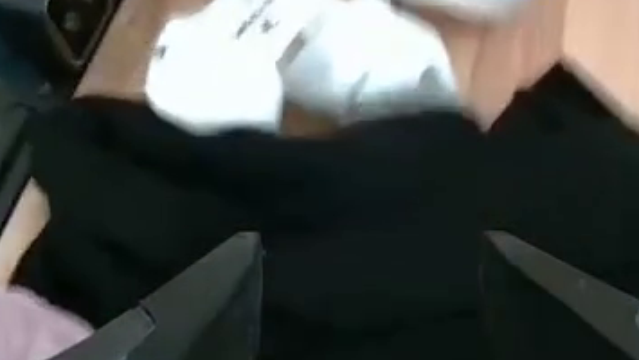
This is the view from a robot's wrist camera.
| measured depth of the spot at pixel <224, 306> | 3.1 inches. |
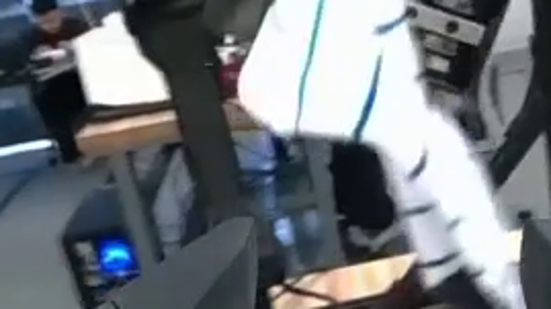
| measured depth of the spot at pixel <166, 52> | 25.0 inches. |
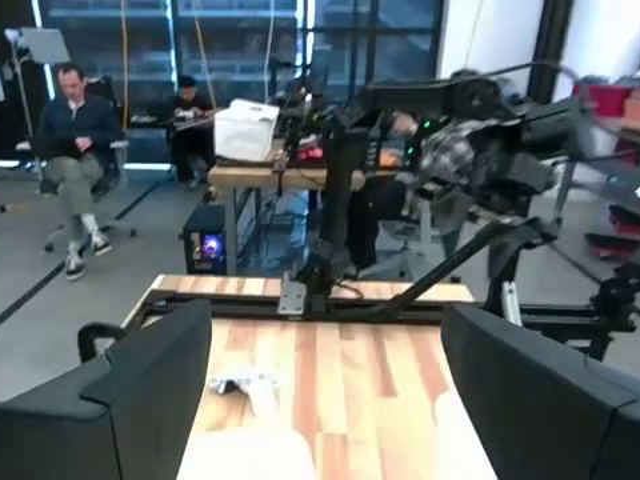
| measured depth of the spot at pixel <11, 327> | 86.7 inches. |
